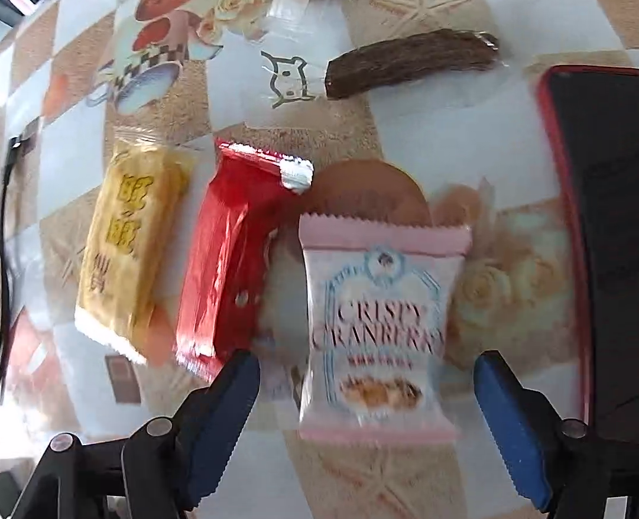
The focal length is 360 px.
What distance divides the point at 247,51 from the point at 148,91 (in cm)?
6.0

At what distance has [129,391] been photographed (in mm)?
165

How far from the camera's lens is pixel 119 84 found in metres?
0.176

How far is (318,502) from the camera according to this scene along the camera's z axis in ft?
0.453

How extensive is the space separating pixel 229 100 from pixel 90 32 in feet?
0.561

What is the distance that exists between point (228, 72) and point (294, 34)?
36mm

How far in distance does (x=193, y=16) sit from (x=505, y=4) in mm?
167

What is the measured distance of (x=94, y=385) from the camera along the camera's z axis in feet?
0.567

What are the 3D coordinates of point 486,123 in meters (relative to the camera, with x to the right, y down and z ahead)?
(0.065, -0.054, 0.127)

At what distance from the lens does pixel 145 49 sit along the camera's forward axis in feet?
0.570

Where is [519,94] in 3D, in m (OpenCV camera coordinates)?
(0.081, -0.069, 0.123)

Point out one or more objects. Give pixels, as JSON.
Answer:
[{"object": "yellow packet", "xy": [133, 245]}, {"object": "red packet", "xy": [222, 263]}]

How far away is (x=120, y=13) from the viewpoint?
0.612 ft

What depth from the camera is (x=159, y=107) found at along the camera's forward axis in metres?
0.166

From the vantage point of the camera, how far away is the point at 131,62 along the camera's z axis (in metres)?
0.176
